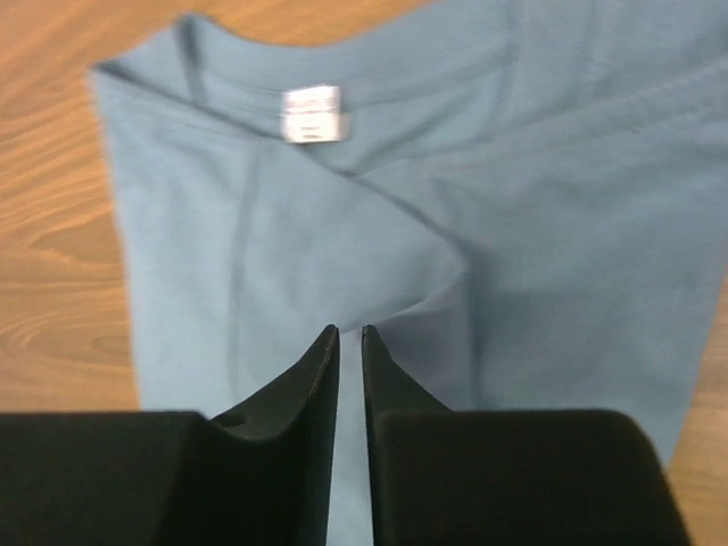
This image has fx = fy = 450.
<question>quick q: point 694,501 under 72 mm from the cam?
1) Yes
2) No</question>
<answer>2) No</answer>
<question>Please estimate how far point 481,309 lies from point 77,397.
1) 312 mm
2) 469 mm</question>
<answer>1) 312 mm</answer>
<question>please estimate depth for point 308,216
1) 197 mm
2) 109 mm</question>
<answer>1) 197 mm</answer>
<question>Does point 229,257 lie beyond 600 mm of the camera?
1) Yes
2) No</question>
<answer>2) No</answer>
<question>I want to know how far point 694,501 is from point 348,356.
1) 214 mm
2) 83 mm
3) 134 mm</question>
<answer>3) 134 mm</answer>
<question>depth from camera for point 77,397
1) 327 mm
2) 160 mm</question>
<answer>1) 327 mm</answer>
